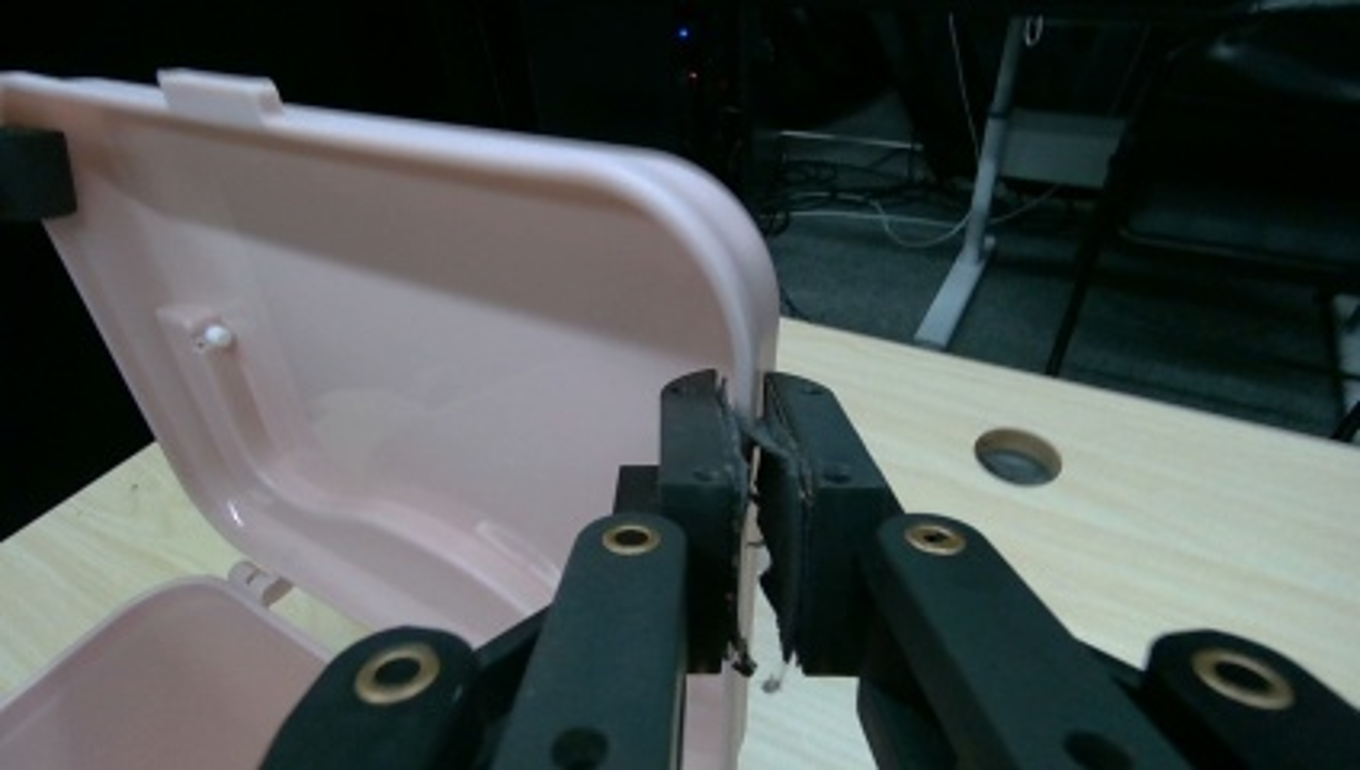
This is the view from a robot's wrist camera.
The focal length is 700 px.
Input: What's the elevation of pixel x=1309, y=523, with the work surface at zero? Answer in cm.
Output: 0.0
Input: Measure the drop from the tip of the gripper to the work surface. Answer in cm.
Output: 23.8
